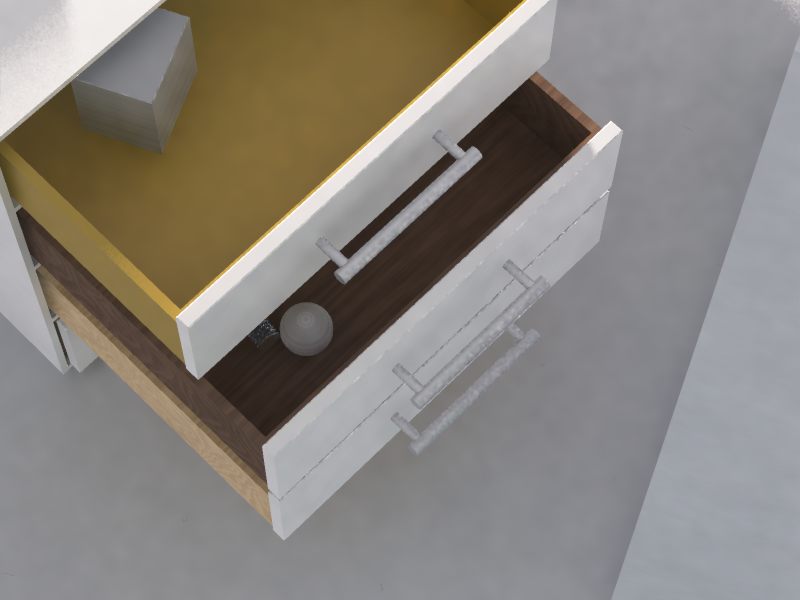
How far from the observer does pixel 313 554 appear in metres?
2.02

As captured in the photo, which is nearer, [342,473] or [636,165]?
[342,473]

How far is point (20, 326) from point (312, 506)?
33.5 cm

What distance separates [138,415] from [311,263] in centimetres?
38.9

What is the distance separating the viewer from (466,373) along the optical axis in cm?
207.6

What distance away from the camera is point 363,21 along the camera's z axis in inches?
71.72

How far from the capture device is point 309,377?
72.16 inches

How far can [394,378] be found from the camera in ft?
5.92

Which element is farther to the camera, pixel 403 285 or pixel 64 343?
pixel 64 343

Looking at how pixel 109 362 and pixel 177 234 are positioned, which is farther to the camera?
pixel 109 362

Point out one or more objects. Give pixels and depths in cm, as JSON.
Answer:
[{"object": "ball", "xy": [306, 329], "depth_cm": 180.6}]

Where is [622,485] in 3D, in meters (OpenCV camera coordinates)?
(0.184, 0.154, 2.040)

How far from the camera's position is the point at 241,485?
1.88 meters

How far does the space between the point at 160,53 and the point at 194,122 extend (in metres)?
0.09

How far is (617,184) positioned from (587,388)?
7.52 inches

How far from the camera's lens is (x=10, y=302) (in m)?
2.02

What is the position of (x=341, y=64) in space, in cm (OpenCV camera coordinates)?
(-4.3, -17.3, 180.8)

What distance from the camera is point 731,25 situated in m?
2.20
